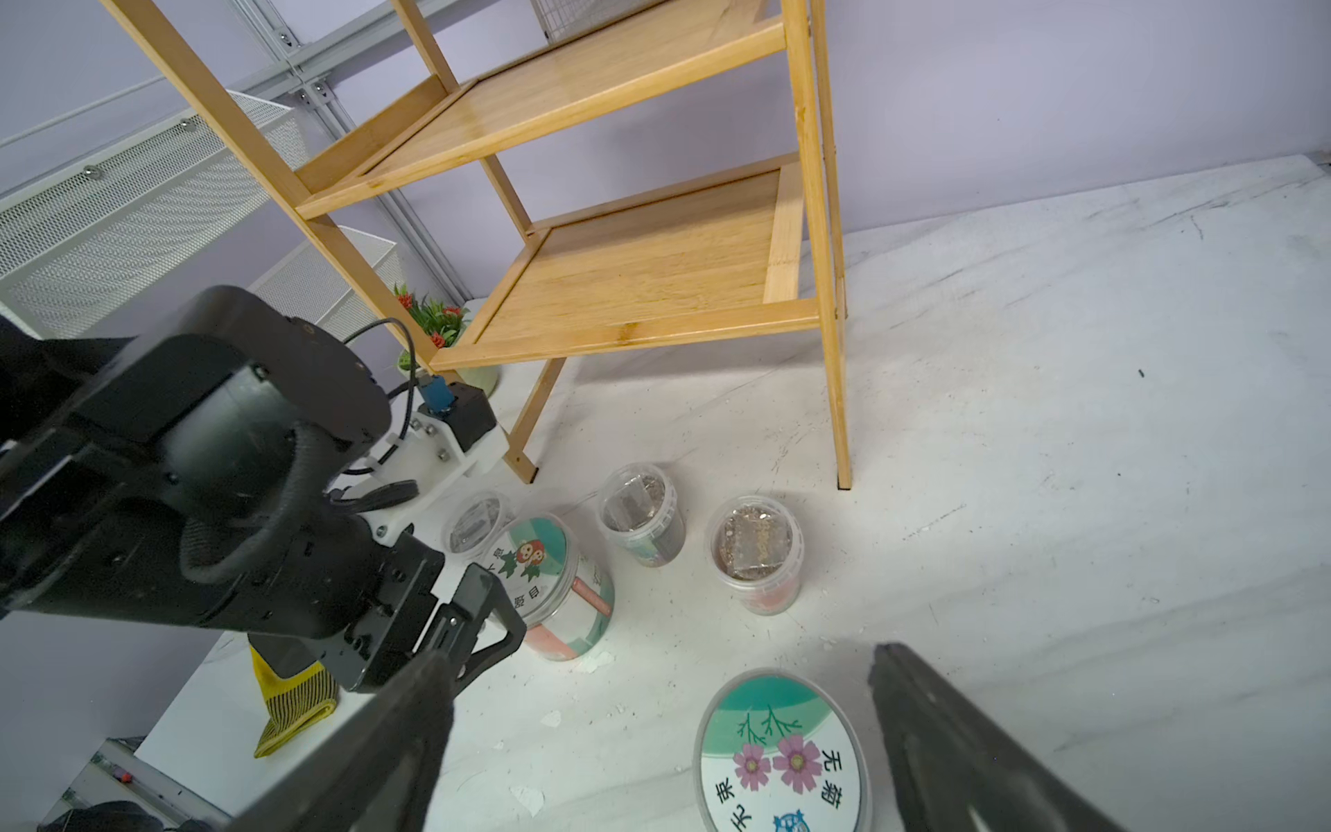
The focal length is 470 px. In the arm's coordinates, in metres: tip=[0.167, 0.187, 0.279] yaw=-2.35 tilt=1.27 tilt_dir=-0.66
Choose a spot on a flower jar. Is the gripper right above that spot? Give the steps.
Flower jar: pixel (782, 756)
Spot straight below the gripper: (805, 803)
Error right in the picture: about -0.007 m
Error up in the picture: about 0.017 m
Picture right, in the arm's axes = (cos(yaw), sin(yaw)) = (cos(-2.35), sin(-2.35)) = (-0.703, -0.711)
Picture up, in the arm's axes = (-sin(yaw), cos(yaw)) = (0.711, -0.703)
Move = error right * picture right + error up * picture up = -0.007 * (-0.703, -0.711) + 0.017 * (0.711, -0.703) = (0.017, -0.007) m
New position = tip + move = (0.167, 0.187) + (0.017, -0.007) = (0.184, 0.180) m
Length of the move = sqrt(0.017^2 + (-0.007)^2) = 0.018 m
Lined up (within 0.02 m)? 0.018 < 0.02, so yes
